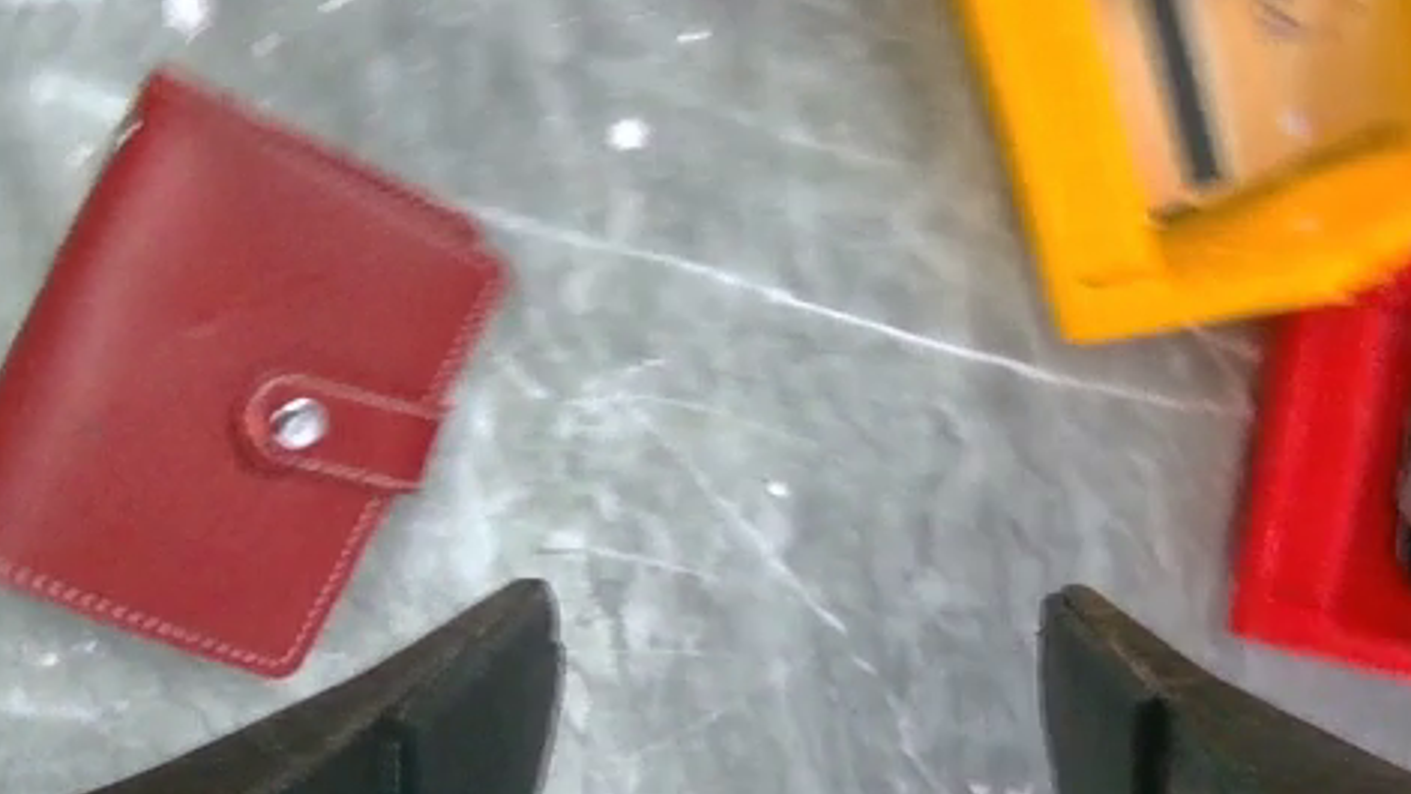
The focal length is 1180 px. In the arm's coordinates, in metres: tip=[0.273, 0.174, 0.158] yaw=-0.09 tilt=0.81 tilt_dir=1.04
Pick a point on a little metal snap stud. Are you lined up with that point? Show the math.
Little metal snap stud: pixel (298, 423)
Where the gripper would land if lowered vertically: (571, 429)
Error right in the image: about -0.061 m
Error up in the image: about 0.008 m
Image right, in the arm's axes = (cos(yaw), sin(yaw)) = (cos(-0.09), sin(-0.09)) = (0.996, -0.090)
Image up, in the arm's axes = (-sin(yaw), cos(yaw)) = (0.090, 0.996)
Move = error right * image right + error up * image up = -0.061 * (0.996, -0.090) + 0.008 * (0.090, 0.996) = (-0.060, 0.013) m
New position = tip + move = (0.273, 0.174) + (-0.060, 0.013) = (0.213, 0.187) m
Distance to move = sqrt((-0.060)^2 + 0.013^2) = 0.061 m
Lined up (within 0.02 m)? 0.061 >= 0.02, so no
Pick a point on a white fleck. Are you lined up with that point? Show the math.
White fleck: pixel (184, 7)
Where the gripper would land if lowered vertically: (571, 429)
Error right in the image: about -0.078 m
Error up in the image: about 0.093 m
Image right, in the arm's axes = (cos(yaw), sin(yaw)) = (cos(-0.09), sin(-0.09)) = (0.996, -0.090)
Image up, in the arm's axes = (-sin(yaw), cos(yaw)) = (0.090, 0.996)
Move = error right * image right + error up * image up = -0.078 * (0.996, -0.090) + 0.093 * (0.090, 0.996) = (-0.069, 0.100) m
New position = tip + move = (0.273, 0.174) + (-0.069, 0.100) = (0.204, 0.274) m
Distance to move = sqrt((-0.069)^2 + 0.100^2) = 0.121 m
Lined up (within 0.02 m)? 0.121 >= 0.02, so no
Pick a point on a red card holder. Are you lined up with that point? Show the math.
Red card holder: pixel (217, 397)
Where the gripper would land if lowered vertically: (571, 429)
Error right in the image: about -0.076 m
Error up in the image: about 0.014 m
Image right, in the arm's axes = (cos(yaw), sin(yaw)) = (cos(-0.09), sin(-0.09)) = (0.996, -0.090)
Image up, in the arm's axes = (-sin(yaw), cos(yaw)) = (0.090, 0.996)
Move = error right * image right + error up * image up = -0.076 * (0.996, -0.090) + 0.014 * (0.090, 0.996) = (-0.074, 0.021) m
New position = tip + move = (0.273, 0.174) + (-0.074, 0.021) = (0.199, 0.195) m
Distance to move = sqrt((-0.074)^2 + 0.021^2) = 0.077 m
Lined up (within 0.02 m)? 0.077 >= 0.02, so no
